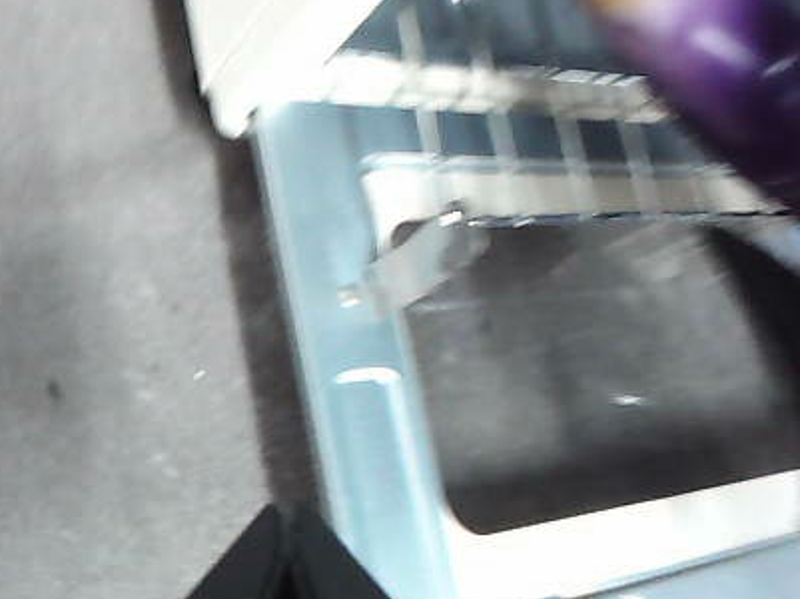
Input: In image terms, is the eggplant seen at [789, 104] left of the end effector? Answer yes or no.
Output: No
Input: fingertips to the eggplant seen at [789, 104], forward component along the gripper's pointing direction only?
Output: 10.0 centimetres
